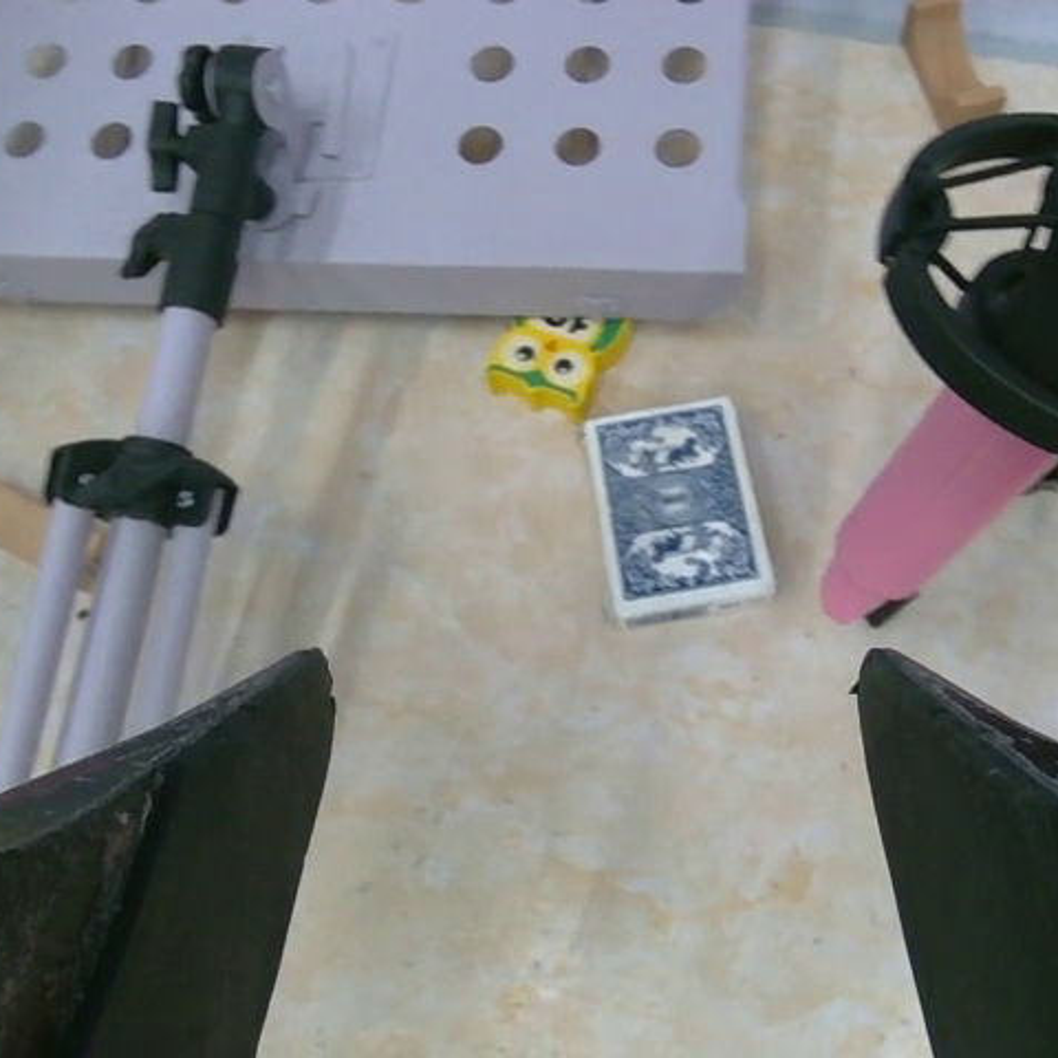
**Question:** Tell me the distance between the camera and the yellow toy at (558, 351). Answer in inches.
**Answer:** Roughly 17 inches

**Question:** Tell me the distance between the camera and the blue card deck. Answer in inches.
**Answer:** Roughly 15 inches

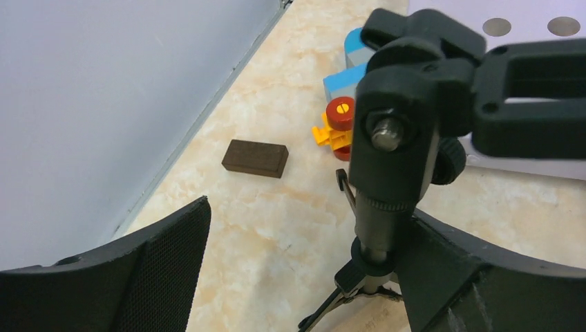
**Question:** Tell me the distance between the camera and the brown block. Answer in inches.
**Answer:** Roughly 11 inches

